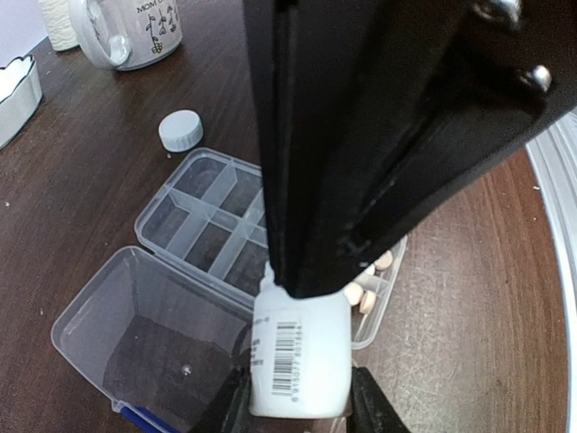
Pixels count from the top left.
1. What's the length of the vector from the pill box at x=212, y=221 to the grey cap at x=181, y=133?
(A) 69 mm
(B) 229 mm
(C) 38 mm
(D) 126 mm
(A) 69 mm
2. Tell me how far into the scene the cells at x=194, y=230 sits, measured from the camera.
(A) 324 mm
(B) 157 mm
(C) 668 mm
(B) 157 mm
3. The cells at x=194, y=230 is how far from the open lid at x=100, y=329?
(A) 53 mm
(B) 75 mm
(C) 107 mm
(B) 75 mm
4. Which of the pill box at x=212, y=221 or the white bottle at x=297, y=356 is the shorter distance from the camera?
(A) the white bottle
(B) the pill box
(A) the white bottle
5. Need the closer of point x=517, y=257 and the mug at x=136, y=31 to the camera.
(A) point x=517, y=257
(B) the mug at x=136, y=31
(A) point x=517, y=257
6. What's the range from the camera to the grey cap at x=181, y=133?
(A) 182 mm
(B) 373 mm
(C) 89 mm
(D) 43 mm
(A) 182 mm
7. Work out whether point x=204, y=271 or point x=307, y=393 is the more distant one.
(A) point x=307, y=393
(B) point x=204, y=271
(B) point x=204, y=271
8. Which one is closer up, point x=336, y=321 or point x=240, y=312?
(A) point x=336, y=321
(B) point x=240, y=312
(A) point x=336, y=321
